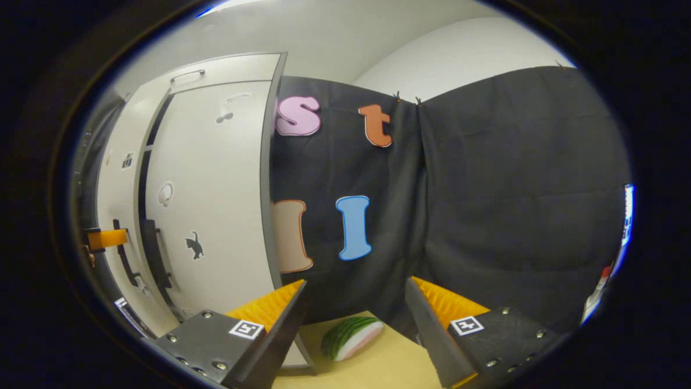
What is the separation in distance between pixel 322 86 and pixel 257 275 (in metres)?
0.94

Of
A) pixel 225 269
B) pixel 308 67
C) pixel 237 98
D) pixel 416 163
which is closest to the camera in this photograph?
pixel 225 269

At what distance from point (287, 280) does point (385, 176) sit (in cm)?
69.1

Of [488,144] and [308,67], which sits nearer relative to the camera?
[488,144]

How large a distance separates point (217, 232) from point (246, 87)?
0.35 metres

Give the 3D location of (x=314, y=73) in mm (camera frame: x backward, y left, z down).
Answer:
(-1856, 409, -1702)

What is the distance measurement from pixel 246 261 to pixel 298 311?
0.23 meters

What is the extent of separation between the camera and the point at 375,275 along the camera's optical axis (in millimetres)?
850

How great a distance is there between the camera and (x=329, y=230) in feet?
2.52

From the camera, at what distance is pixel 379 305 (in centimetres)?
86.9

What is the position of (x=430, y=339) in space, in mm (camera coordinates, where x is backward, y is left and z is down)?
(-66, -46, 90)

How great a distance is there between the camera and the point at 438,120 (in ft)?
2.93

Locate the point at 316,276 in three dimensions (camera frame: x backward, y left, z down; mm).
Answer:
(-743, 132, 407)

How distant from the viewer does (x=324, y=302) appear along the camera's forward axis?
0.77 meters

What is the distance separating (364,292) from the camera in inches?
32.96

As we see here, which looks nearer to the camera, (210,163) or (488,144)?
(210,163)

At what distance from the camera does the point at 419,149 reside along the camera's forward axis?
3.128 feet

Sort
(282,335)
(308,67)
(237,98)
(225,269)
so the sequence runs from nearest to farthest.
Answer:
1. (282,335)
2. (225,269)
3. (237,98)
4. (308,67)

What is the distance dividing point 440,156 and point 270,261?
0.94 metres

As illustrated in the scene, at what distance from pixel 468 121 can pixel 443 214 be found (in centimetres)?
56.4

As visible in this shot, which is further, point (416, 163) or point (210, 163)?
point (416, 163)

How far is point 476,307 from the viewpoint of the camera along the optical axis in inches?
2.90

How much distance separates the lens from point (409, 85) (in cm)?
126.5
